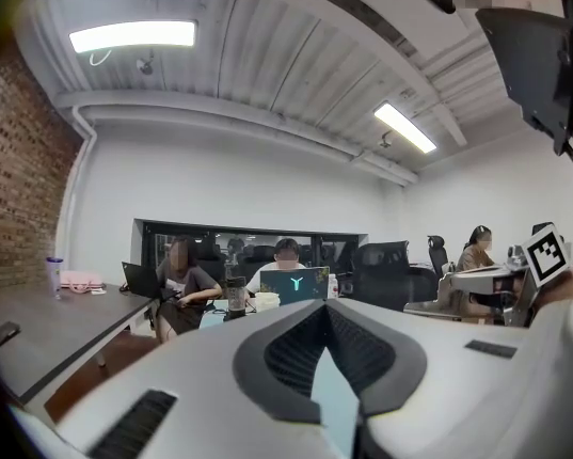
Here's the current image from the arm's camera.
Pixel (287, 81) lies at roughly 1.44 m from the camera.
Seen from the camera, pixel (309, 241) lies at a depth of 2.51 m.
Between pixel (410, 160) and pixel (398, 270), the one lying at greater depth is pixel (410, 160).
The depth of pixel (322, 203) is 2.46 m.
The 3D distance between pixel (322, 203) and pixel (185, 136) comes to 2.20 m.
